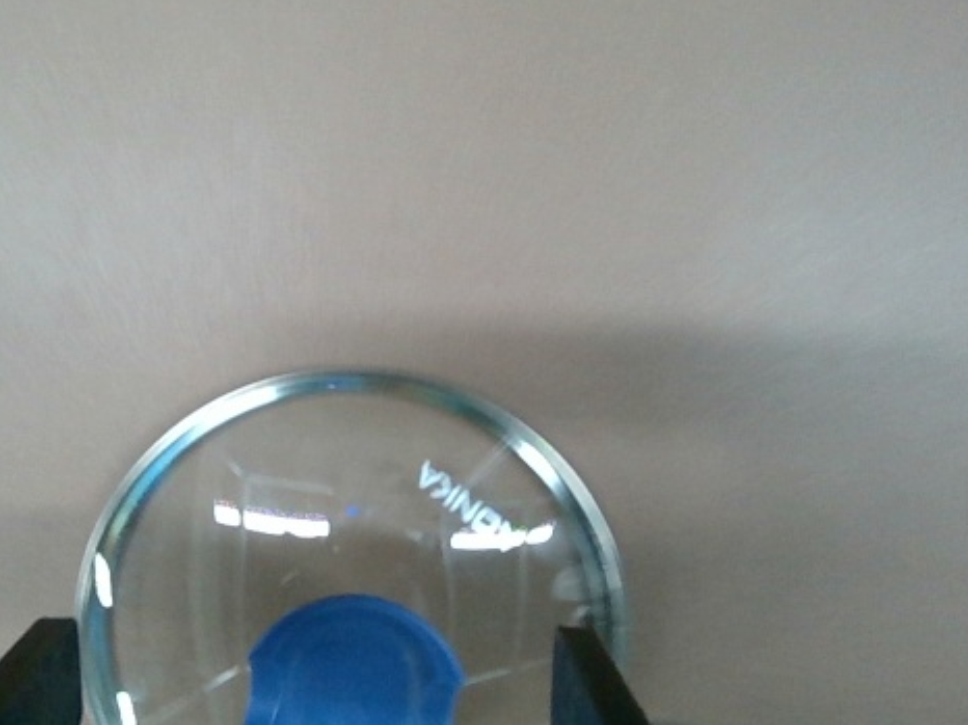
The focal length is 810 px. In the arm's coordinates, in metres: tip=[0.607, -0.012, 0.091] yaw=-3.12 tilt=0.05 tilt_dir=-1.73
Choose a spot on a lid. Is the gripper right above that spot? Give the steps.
Lid: pixel (331, 578)
Going straight down, the gripper lands at: (323, 627)
Error right in the picture: about -0.001 m
Error up in the picture: about -0.008 m, after correcting for the viewing angle (in raw pixels, the point is above the landing spot)
Picture right, in the arm's axes = (cos(yaw), sin(yaw)) = (cos(-3.12), sin(-3.12)) = (-1.000, -0.022)
Picture up, in the arm's axes = (-sin(yaw), cos(yaw)) = (0.022, -1.000)
Move = error right * picture right + error up * picture up = -0.001 * (-1.000, -0.022) + (-0.008) * (0.022, -1.000) = (0.001, 0.008) m
New position = tip + move = (0.607, -0.012) + (0.001, 0.008) = (0.608, -0.004) m
Distance to move = sqrt(0.001^2 + 0.008^2) = 0.008 m
Lined up (within 0.02 m)? 0.008 < 0.02, so yes
